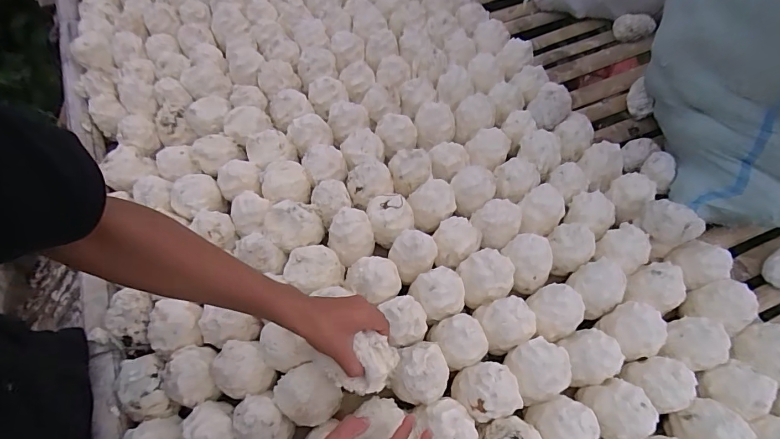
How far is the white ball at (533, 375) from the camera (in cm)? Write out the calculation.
Endpoints: (526, 341), (554, 397)
True span ~ 9.4 cm
Span in pixels = sqrt((554 - 526)**2 + (397 - 341)**2) = 63 px
Focal length ~ 400 px
Distance from the camera = focal length * true span / span in pixels = 400 * 9.4 / 63 = 59.7 cm
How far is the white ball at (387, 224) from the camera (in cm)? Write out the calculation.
Endpoints: (373, 198), (388, 248)
True span ~ 9.8 cm
Span in pixels = sqrt((388 - 373)**2 + (248 - 198)**2) = 52 px
Distance from the camera = focal length * true span / span in pixels = 400 * 9.8 / 52 = 75.4 cm
